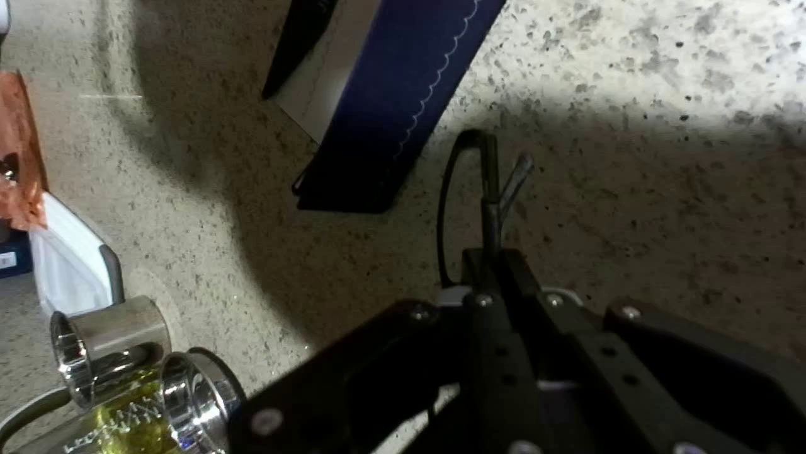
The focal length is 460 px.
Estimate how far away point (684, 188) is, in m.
0.185
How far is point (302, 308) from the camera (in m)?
0.356
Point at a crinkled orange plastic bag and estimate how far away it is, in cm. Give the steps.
Location: (21, 193)
Edge pixels: (23, 81), (23, 229)
Apparent span = 229 − 81 = 148 px
True span ≈ 21.0 cm
Depth = focal length × true span / apparent span = 460 × 21.0 / 148 = 65.3 cm
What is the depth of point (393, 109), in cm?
22.4
